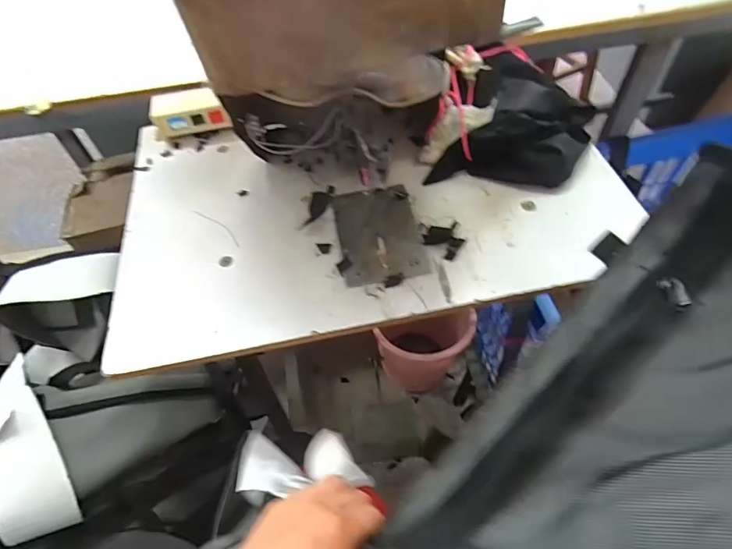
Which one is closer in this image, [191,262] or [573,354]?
[573,354]

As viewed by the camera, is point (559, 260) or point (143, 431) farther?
point (143, 431)

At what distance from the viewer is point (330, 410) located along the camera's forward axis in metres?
1.115

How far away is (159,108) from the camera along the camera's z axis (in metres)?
0.624

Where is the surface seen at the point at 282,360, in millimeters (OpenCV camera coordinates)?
(-186, 193, 1009)

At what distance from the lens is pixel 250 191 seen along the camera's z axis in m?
0.584

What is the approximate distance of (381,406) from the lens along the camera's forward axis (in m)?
0.917

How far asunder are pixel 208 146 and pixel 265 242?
20.8 centimetres

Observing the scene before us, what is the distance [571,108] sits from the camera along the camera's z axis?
55.1 centimetres

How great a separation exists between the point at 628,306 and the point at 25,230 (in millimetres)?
1813

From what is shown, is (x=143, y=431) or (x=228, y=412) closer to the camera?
(x=143, y=431)

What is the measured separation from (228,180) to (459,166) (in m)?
0.303

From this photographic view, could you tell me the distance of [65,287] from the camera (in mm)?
680

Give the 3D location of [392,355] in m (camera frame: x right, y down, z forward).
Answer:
(0.054, 0.168, 0.935)

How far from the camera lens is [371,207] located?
543mm

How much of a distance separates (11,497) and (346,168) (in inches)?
21.30

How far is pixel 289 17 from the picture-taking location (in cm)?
30.0

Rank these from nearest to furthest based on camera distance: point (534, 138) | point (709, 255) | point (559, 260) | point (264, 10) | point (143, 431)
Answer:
1. point (264, 10)
2. point (709, 255)
3. point (559, 260)
4. point (534, 138)
5. point (143, 431)

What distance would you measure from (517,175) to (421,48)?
0.272m

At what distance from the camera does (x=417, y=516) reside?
336 mm

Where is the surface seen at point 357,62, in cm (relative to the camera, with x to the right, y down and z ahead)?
(-0.6, -15.5, 32.8)

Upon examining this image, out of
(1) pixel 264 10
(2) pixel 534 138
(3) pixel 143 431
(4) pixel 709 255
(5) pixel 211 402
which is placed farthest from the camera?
(5) pixel 211 402

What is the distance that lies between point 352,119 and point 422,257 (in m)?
0.184
